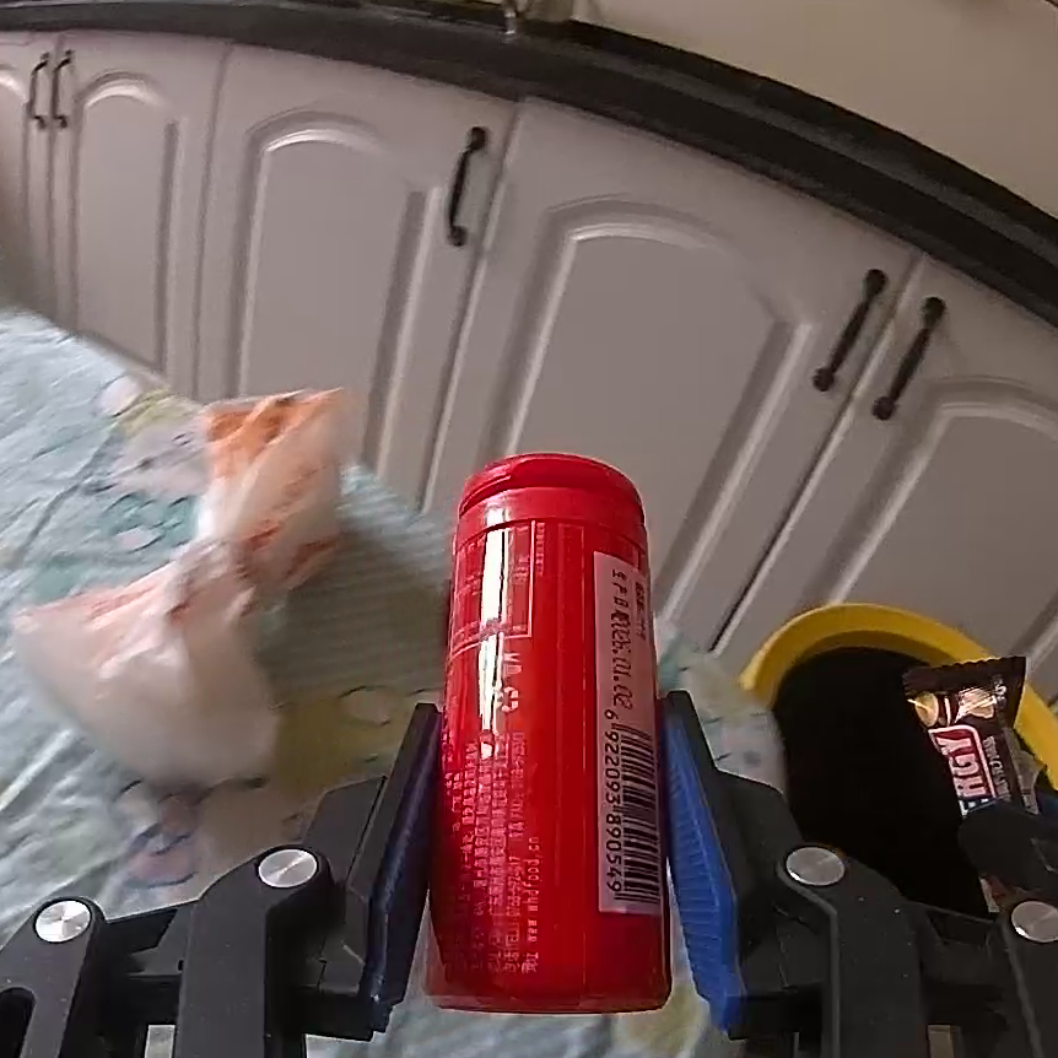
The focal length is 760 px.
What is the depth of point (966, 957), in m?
0.064
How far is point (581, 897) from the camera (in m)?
0.089
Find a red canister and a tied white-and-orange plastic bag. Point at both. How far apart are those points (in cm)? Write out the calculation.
Red canister: at (552, 849), depth ≈ 9.2 cm
Tied white-and-orange plastic bag: at (150, 667), depth ≈ 17.6 cm
Gap across the image ≈ 10.3 cm
Depth gap = 17.6 − 9.2 = 8.4 cm
Total distance = √(gap across the image² + depth gap²) = √(10.3² + 8.4²) = 13.3 cm
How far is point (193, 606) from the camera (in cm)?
20.4
